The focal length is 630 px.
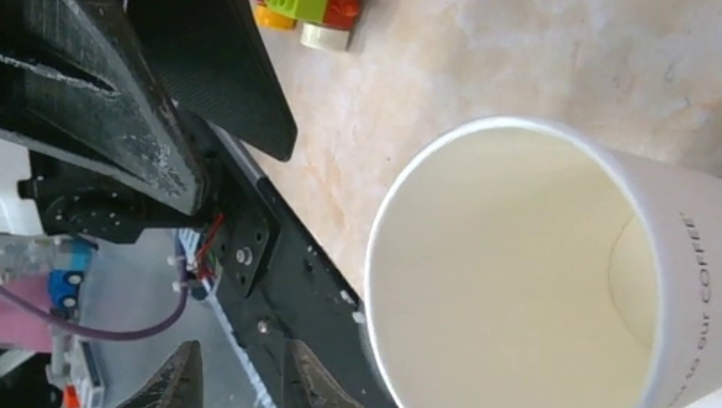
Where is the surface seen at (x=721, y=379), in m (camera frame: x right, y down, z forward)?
(0.086, 0.043, 0.164)

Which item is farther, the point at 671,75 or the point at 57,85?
the point at 671,75

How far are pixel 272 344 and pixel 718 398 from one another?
0.277m

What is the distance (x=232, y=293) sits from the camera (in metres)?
0.483

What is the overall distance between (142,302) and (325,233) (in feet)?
1.110

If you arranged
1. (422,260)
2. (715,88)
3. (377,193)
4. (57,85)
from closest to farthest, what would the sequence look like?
1. (57,85)
2. (422,260)
3. (715,88)
4. (377,193)

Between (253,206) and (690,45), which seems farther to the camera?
(253,206)

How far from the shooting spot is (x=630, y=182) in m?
0.134

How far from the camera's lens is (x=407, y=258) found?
0.630ft

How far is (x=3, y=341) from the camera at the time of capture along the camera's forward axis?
864 mm

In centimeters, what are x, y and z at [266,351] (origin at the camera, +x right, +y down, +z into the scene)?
(-6.8, 10.6, 44.0)

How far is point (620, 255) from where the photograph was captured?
0.251 metres

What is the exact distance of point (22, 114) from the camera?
17.3cm

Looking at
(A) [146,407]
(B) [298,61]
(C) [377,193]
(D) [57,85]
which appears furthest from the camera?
(B) [298,61]

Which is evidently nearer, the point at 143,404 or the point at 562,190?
the point at 143,404

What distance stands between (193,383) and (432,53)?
25.0 centimetres

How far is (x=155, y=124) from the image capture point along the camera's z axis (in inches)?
6.15

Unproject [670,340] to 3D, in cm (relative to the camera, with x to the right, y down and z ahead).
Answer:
(5.8, 2.6, 12.7)

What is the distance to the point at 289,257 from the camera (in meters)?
0.427

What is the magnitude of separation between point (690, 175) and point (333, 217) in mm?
241

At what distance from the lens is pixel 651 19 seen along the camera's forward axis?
24.7 centimetres

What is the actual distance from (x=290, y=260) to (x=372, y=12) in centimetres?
16.5

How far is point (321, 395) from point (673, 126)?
18.6 centimetres
